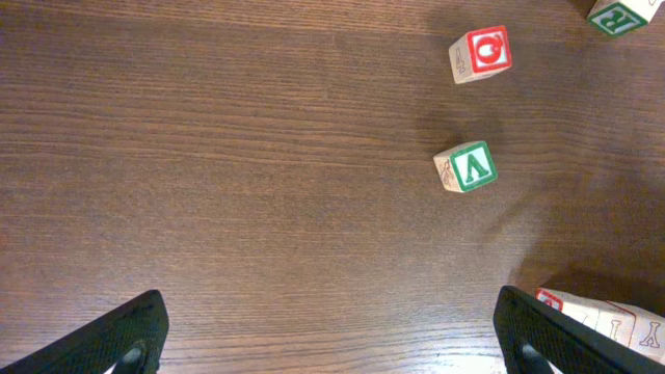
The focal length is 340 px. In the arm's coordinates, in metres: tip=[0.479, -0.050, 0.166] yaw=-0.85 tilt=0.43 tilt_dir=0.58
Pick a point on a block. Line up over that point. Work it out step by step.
Block: pixel (481, 58)
Going straight down, the gripper lands at: (317, 224)
Error right in the image: about 0.115 m
Error up in the image: about 0.123 m
Image right, in the arm's axes = (cos(yaw), sin(yaw)) = (cos(-0.85), sin(-0.85)) = (0.660, -0.751)
Image up, in the arm's axes = (-sin(yaw), cos(yaw)) = (0.751, 0.660)
Move = error right * image right + error up * image up = 0.115 * (0.660, -0.751) + 0.123 * (0.751, 0.660) = (0.168, -0.005) m
Target = tip + move = (0.479, -0.050) + (0.168, -0.005) = (0.647, -0.055) m
Length of the move = sqrt(0.168^2 + (-0.005)^2) = 0.168 m
Lined up before the move (within 0.02 m)? 0.168 >= 0.02, so no
